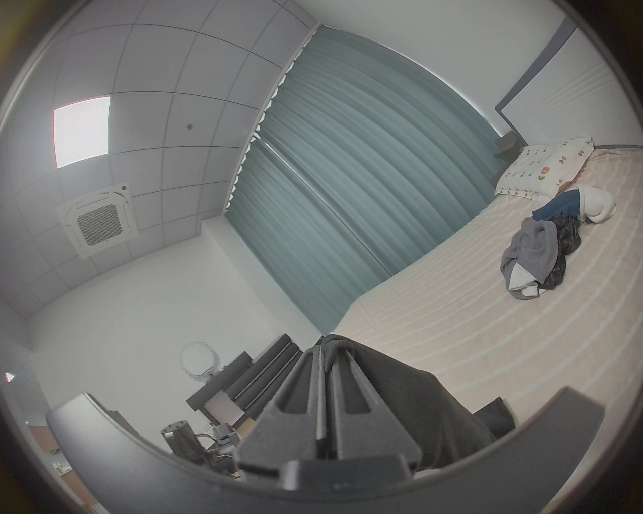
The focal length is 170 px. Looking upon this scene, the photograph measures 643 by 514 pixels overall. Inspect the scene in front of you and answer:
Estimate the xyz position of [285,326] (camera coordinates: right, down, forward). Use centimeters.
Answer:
(-55.1, 107.9, 258.3)

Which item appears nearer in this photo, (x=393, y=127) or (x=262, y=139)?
(x=393, y=127)

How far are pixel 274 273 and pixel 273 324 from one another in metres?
0.826

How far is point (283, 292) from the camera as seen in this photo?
287.6cm

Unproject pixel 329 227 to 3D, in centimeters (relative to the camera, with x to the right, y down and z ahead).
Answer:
(9.4, -35.7, 203.2)

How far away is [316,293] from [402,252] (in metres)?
1.369

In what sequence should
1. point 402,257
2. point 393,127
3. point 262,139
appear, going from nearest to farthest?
point 393,127 → point 402,257 → point 262,139

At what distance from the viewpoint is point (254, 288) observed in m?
2.644

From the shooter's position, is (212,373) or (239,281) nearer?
(212,373)

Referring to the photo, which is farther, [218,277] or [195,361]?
[218,277]

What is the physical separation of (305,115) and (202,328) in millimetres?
3113

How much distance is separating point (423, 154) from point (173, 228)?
3.473 m

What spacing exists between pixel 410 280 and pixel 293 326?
210.3cm

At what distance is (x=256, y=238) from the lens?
9.110 ft

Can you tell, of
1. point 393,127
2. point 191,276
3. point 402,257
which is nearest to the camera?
point 393,127

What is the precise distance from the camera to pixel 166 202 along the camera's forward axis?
1832mm

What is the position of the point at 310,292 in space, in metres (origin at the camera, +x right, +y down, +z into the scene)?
(-0.158, 0.528, 2.598)

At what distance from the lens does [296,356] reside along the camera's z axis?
91.63 inches

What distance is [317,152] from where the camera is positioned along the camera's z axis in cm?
173.6

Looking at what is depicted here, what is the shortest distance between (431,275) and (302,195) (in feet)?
5.481

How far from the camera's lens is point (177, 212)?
2121 mm

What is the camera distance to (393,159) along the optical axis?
55.52 inches

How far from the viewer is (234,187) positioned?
264.6 cm
